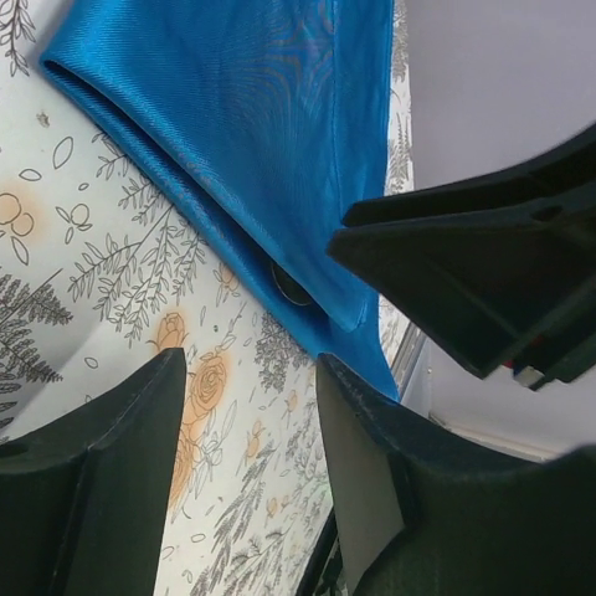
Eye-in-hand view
Operator: Relative to the gripper, how far over to the left or right is the blue cloth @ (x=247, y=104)? I need it in m.
Robot: 0.002 m to the left
